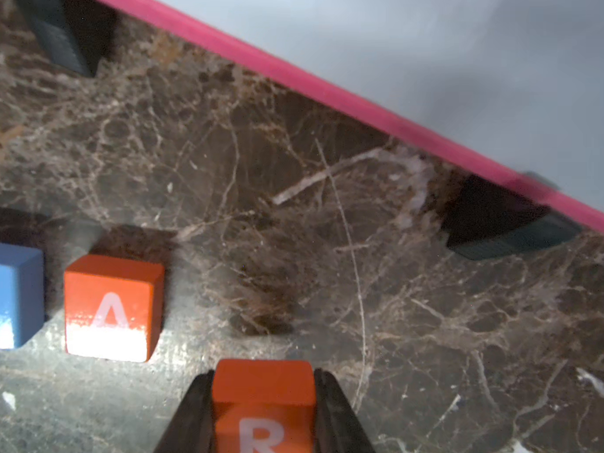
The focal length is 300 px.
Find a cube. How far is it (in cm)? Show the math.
Location: (264, 393)
Opposite edges: (214, 418), (314, 418)
Apparent size = 314 - 214 = 100 px
Real size: about 2.7 cm
Depth = focal length * real size / apparent size = 300 * 2.7 / 100 = 8.1 cm
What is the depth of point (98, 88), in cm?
9.7
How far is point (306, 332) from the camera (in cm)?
12.3
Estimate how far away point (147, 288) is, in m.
0.099
